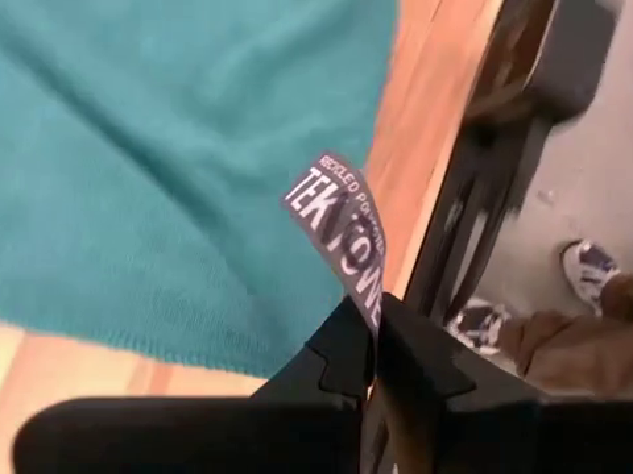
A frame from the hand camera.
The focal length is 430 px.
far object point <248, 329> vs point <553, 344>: point <553, 344>
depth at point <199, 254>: 19.4 centimeters
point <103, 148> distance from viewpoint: 19.2 centimeters
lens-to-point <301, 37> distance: 20.4 centimeters
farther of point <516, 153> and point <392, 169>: point <392, 169>
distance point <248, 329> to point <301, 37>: 13.9 centimeters
